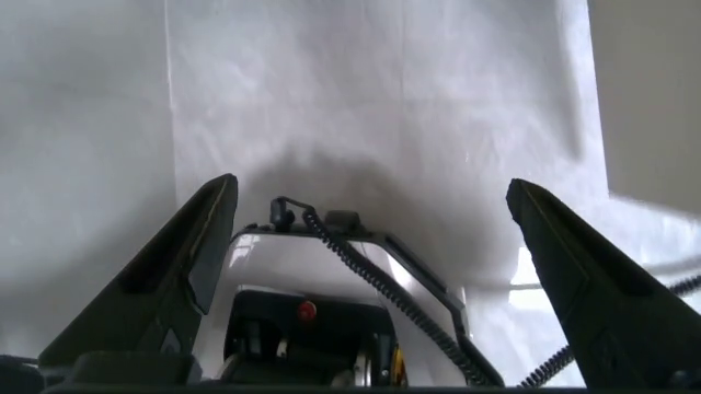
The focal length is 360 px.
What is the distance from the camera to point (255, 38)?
0.79 metres

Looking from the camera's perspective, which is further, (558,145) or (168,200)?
(168,200)

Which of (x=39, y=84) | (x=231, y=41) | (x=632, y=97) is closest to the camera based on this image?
(x=632, y=97)

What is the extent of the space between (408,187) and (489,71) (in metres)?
0.26

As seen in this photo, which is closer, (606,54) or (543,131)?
(606,54)

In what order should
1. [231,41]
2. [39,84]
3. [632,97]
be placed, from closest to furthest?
1. [632,97]
2. [39,84]
3. [231,41]

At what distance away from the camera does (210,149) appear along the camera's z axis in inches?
34.08

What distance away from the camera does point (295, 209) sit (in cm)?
80.4

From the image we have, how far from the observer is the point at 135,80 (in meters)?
0.77

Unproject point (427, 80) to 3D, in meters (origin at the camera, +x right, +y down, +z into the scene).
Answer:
(0.152, -0.220, 0.688)

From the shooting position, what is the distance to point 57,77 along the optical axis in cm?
62.4

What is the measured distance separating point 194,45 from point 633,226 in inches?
38.41

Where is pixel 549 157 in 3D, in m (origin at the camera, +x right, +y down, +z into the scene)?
(0.361, -0.068, 0.643)

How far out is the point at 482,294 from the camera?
0.73 metres

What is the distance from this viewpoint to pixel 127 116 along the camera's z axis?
2.500 ft

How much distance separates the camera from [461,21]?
2.153ft

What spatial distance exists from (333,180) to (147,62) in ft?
1.61

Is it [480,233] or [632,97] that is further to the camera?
[480,233]

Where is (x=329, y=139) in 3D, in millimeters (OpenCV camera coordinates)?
(-42, -118, 765)

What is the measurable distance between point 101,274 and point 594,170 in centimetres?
97.8

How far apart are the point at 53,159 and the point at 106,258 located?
232 millimetres

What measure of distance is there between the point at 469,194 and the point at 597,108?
10.05 inches

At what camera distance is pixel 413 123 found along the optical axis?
707mm
